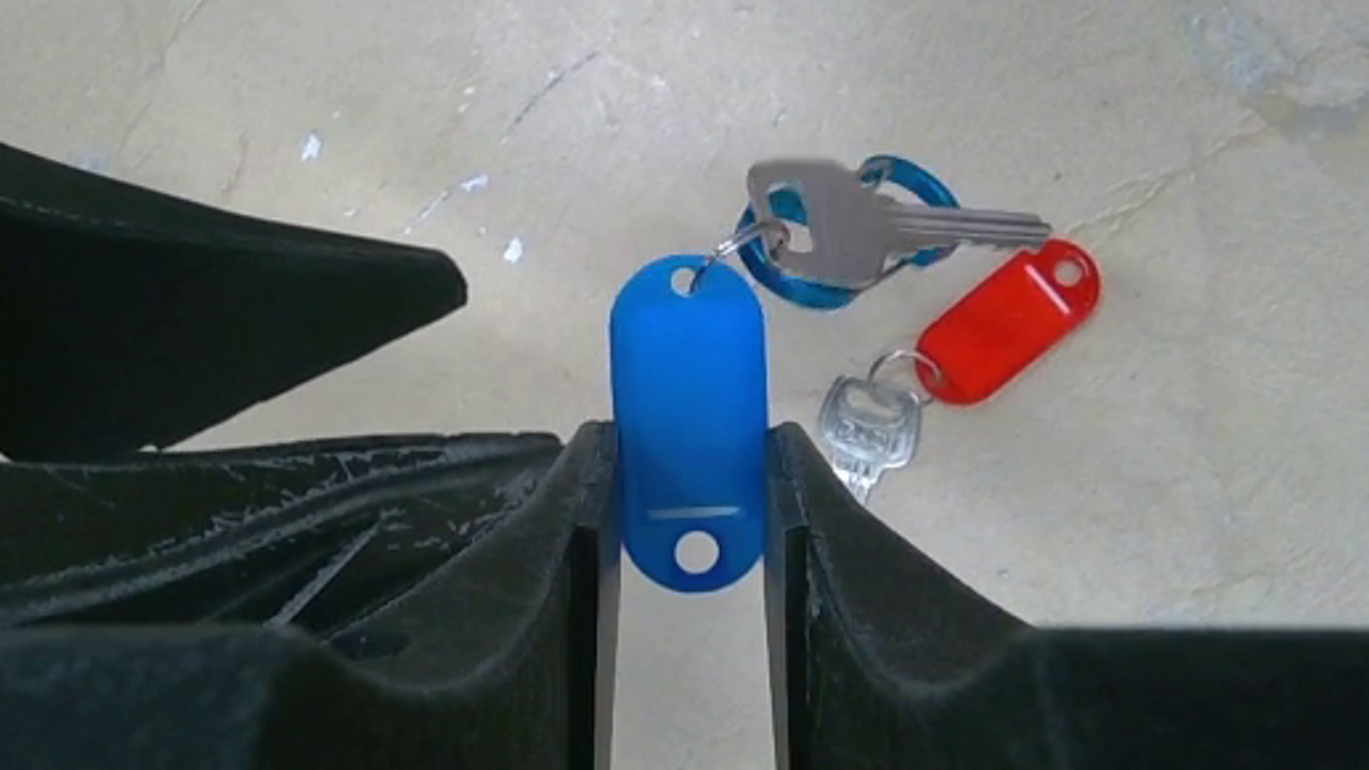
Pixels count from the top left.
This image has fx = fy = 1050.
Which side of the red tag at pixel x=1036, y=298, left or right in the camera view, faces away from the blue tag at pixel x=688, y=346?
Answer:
right
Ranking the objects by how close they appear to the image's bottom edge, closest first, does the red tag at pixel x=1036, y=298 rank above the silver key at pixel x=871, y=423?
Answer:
no
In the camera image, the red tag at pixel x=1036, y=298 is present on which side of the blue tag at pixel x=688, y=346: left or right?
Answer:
right
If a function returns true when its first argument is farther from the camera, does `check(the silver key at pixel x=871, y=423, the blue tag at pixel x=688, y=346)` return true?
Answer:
yes
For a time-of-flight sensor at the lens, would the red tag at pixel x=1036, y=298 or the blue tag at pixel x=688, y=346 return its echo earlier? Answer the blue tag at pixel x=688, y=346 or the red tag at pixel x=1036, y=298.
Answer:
the blue tag
